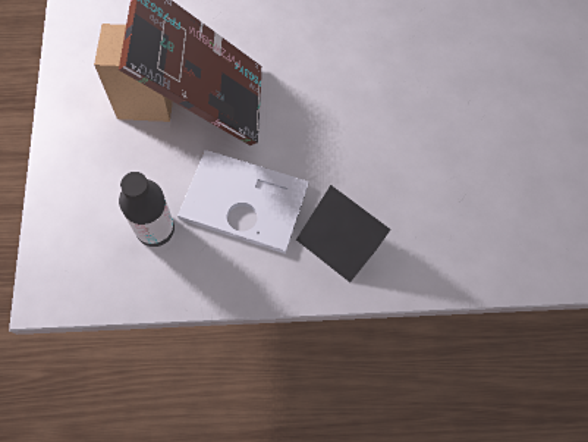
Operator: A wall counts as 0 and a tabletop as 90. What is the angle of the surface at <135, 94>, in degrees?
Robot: approximately 0 degrees
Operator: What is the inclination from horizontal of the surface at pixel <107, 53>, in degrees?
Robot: approximately 0 degrees
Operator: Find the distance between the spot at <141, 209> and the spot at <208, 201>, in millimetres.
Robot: approximately 134mm
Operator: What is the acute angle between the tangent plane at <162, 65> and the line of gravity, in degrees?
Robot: approximately 43 degrees
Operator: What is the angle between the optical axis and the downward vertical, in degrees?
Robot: approximately 21 degrees
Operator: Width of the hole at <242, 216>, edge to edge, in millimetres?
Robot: approximately 42mm
